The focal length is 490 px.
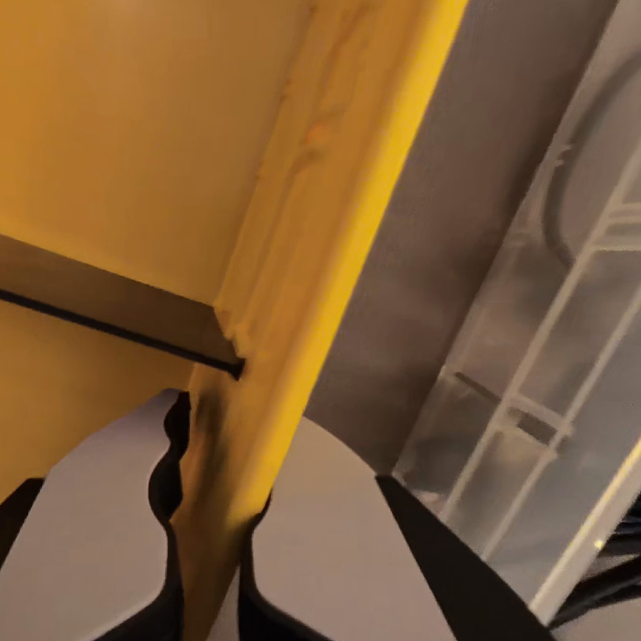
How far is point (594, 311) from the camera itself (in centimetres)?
12.7

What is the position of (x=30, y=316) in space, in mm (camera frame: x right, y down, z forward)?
(-102, -2, 160)

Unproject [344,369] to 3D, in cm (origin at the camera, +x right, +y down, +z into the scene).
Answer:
(0.7, 2.0, 18.8)

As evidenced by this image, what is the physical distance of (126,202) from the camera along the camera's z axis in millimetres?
162

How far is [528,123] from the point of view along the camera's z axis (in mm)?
188

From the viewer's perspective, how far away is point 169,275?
16.6cm

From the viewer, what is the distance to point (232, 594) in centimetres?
19.2

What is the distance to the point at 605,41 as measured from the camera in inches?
7.33

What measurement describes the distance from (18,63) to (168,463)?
135mm

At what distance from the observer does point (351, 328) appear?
18.7 cm

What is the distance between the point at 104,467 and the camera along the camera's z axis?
88mm

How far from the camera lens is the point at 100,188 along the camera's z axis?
16.0 cm

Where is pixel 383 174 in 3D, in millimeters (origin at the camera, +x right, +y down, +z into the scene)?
(7, -19, 79)
